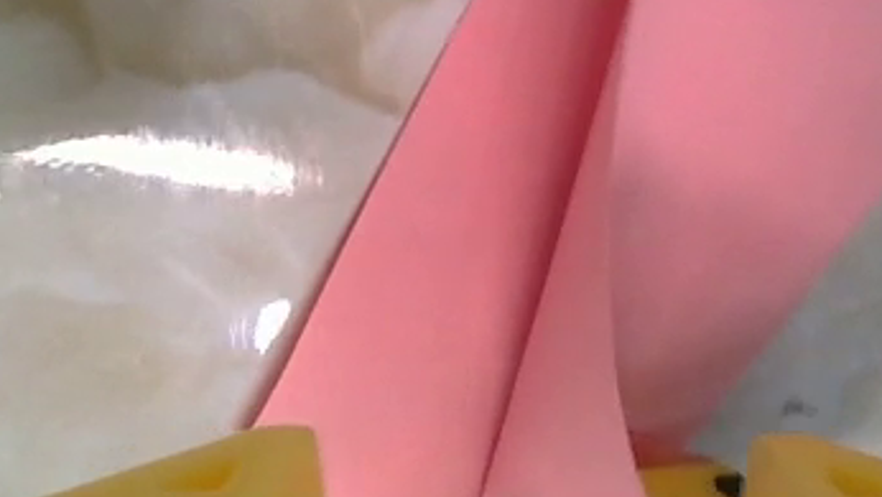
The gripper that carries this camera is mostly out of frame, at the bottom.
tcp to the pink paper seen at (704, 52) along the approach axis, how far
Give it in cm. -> 6.0 centimeters.
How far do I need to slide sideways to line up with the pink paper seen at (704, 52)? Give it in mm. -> 23 millimeters to the right.
